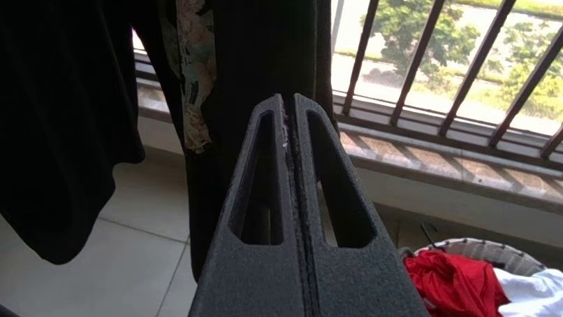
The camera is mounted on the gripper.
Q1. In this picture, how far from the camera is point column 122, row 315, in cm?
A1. 110.6

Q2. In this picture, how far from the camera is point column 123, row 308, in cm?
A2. 111.3

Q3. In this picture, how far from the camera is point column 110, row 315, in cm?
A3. 110.3

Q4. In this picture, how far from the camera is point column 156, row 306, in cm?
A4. 113.3

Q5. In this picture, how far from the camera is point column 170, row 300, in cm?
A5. 114.1

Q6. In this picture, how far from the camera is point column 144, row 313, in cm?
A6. 112.0

